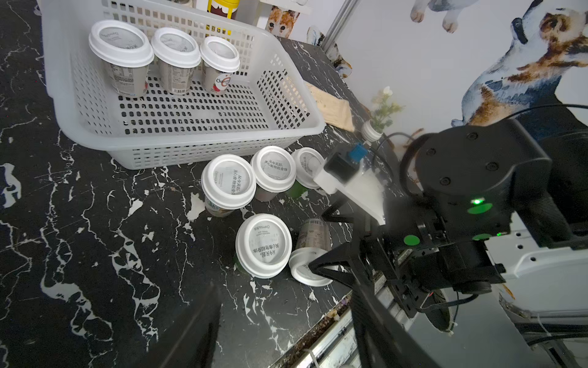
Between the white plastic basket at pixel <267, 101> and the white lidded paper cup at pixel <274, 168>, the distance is 8.2 inches.
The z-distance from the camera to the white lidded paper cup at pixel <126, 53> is 10.7 inches.
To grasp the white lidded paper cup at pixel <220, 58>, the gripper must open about 2.6 inches.
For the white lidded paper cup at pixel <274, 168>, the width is 2.5 inches.
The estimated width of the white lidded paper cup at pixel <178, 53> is 2.6 inches.
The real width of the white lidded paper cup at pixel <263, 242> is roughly 2.7 inches.
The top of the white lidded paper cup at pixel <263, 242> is 3.1 inches above the table.
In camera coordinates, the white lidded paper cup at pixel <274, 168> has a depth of 12.6 inches.
